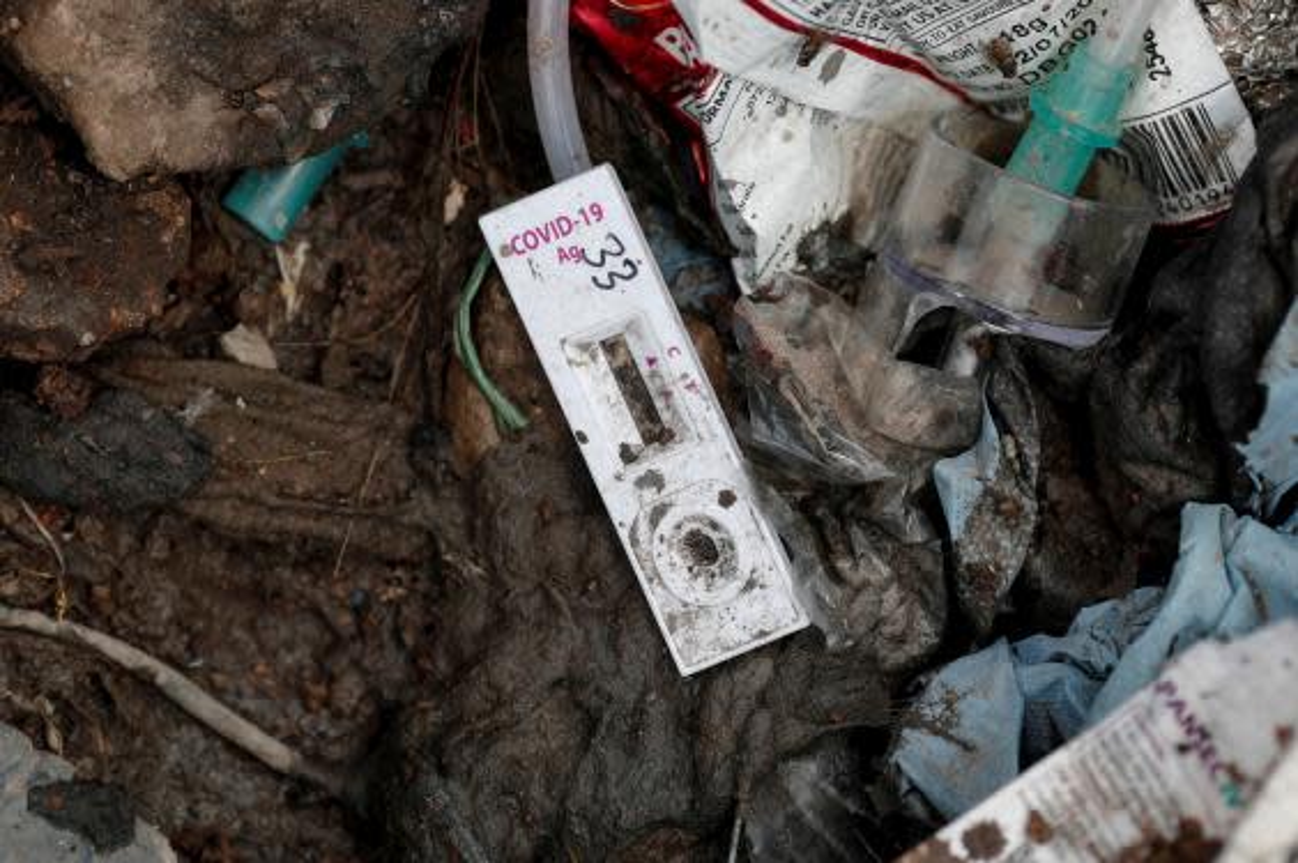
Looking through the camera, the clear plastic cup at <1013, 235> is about twelve inches away.
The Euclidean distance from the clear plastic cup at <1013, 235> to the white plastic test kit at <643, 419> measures two inches.
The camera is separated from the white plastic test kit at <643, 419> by twelve inches.
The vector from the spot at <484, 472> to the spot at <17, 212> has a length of three inches.
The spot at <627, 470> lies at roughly twelve inches from the camera.
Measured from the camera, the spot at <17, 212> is eleven inches away.
